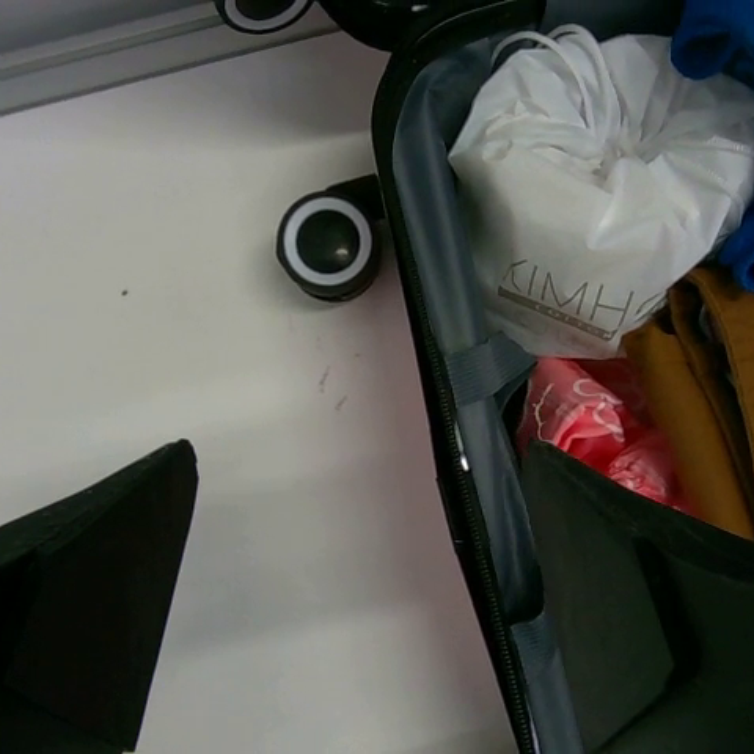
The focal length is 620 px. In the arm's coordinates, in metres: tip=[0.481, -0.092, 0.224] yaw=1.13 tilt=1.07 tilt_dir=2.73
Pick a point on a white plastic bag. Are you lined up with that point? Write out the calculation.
White plastic bag: pixel (599, 175)
Where the gripper would land if it went straight down: (395, 480)
Offset right in the picture ≈ 0.087 m
Offset up in the picture ≈ 0.112 m
Picture right, in the arm's axes = (cos(yaw), sin(yaw)) = (cos(1.13), sin(1.13)) = (0.427, 0.904)
Picture up, in the arm's axes = (-sin(yaw), cos(yaw)) = (-0.904, 0.427)
Move = offset right * picture right + offset up * picture up = 0.087 * (0.427, 0.904) + 0.112 * (-0.904, 0.427) = (-0.064, 0.126) m
Goal = tip + move = (0.481, -0.092) + (-0.064, 0.126) = (0.417, 0.034) m
Distance to move = sqrt((-0.064)^2 + 0.126^2) = 0.141 m
Lined up (within 0.02 m)? 0.141 >= 0.02, so no
